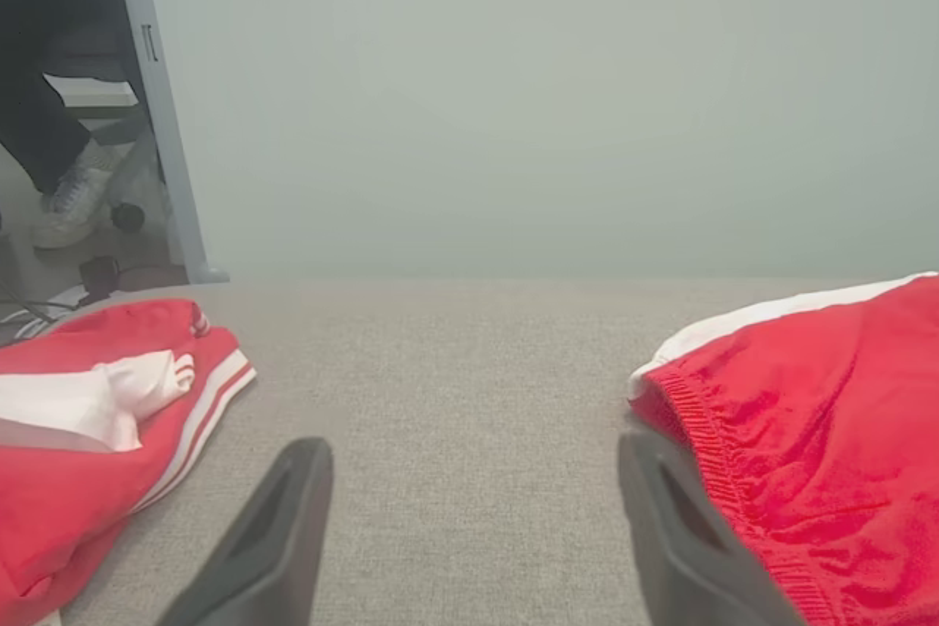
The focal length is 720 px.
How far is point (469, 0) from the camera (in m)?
0.704
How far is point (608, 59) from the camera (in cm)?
72.9
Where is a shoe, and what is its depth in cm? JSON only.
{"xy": [73, 201], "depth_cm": 174.5}
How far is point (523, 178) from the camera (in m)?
0.801
